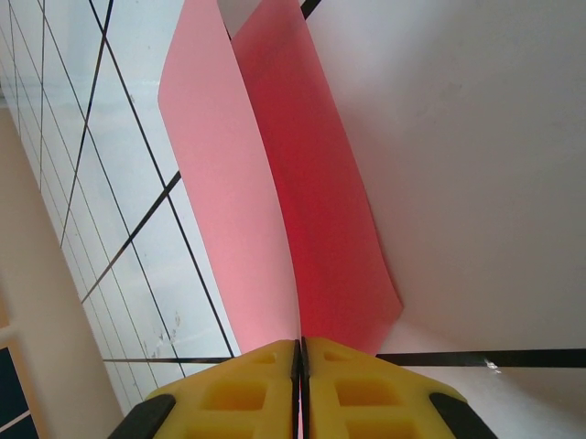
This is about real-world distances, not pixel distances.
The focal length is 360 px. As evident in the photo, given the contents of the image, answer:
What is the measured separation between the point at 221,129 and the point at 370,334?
0.086 metres

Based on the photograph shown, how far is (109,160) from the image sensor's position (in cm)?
26.6

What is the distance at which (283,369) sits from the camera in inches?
2.83

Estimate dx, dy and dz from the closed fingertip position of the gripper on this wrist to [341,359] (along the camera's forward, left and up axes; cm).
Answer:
(-1.7, -0.8, 0.5)

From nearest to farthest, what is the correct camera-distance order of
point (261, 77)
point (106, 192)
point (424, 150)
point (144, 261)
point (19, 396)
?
point (424, 150)
point (261, 77)
point (144, 261)
point (106, 192)
point (19, 396)

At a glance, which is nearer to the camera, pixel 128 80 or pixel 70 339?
pixel 128 80

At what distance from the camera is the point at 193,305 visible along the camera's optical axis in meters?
0.217

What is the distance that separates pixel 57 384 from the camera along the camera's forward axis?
1.870ft

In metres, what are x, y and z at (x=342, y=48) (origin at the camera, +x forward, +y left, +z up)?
(0.092, -0.013, 0.045)

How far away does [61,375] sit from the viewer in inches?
22.67

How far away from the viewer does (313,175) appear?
0.333ft

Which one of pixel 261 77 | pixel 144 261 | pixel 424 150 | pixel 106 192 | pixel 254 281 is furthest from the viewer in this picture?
pixel 106 192

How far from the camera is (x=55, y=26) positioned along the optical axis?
0.278 metres

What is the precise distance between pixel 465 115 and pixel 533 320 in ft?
0.148

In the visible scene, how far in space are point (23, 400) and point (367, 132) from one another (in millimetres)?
691

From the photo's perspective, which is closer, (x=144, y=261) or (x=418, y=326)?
(x=418, y=326)

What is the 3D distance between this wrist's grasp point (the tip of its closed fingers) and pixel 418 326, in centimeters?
3.3

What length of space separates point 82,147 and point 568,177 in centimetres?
34.7

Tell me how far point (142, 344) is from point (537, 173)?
1.186ft

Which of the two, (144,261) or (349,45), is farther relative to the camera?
(144,261)

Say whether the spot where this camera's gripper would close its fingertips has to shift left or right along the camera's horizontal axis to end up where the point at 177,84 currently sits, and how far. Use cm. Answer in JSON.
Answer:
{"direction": "left", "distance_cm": 5.1}

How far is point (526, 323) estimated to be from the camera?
76 mm

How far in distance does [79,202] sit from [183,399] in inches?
15.48

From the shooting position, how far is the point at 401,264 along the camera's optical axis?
9.6 centimetres

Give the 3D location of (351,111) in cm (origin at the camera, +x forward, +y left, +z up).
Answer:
(9.5, -1.5, 3.0)

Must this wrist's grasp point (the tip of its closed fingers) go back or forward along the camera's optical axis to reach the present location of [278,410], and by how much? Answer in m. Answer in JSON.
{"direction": "back", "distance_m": 0.034}

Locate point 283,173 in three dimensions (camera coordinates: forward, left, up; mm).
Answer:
(109, 3, 15)
